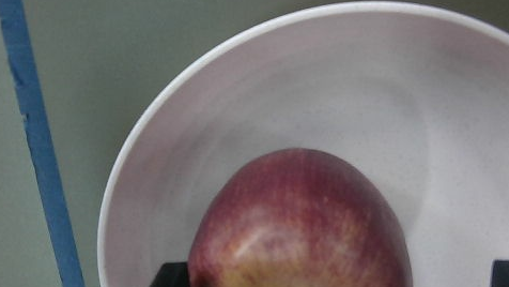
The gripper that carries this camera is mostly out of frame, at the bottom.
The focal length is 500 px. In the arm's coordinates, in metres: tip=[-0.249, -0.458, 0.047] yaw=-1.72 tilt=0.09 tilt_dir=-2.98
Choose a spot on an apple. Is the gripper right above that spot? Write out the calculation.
Apple: at (299, 274)
Where the gripper would land: (338, 276)
Gap right in the picture ≈ -0.012 m
Gap up in the picture ≈ 0.013 m
Picture right, in the arm's axes = (cos(yaw), sin(yaw)) = (cos(-1.72), sin(-1.72)) = (-0.149, -0.989)
Picture up, in the arm's axes = (-sin(yaw), cos(yaw)) = (0.989, -0.149)
Move = gap right · picture right + gap up · picture up = -0.012 · (-0.149, -0.989) + 0.013 · (0.989, -0.149) = (0.015, 0.010) m
New position = tip + move = (-0.249, -0.458) + (0.015, 0.010) = (-0.234, -0.448) m
Length of the move = √(0.015² + 0.010²) = 0.018 m
Lined up (within 0.02 m)? 0.018 < 0.02, so yes
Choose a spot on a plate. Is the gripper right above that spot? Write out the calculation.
Plate: at (487, 168)
Where the gripper would land: (338, 276)
Gap right in the picture ≈ 0.062 m
Gap up in the picture ≈ 0.018 m
Picture right, in the arm's axes = (cos(yaw), sin(yaw)) = (cos(-1.72), sin(-1.72)) = (-0.149, -0.989)
Picture up, in the arm's axes = (-sin(yaw), cos(yaw)) = (0.989, -0.149)
Move = gap right · picture right + gap up · picture up = 0.062 · (-0.149, -0.989) + 0.018 · (0.989, -0.149) = (0.009, -0.064) m
New position = tip + move = (-0.249, -0.458) + (0.009, -0.064) = (-0.240, -0.522) m
Length of the move = √(0.009² + (-0.064)²) = 0.065 m
Lined up (within 0.02 m)? 0.065 ≥ 0.02, so no
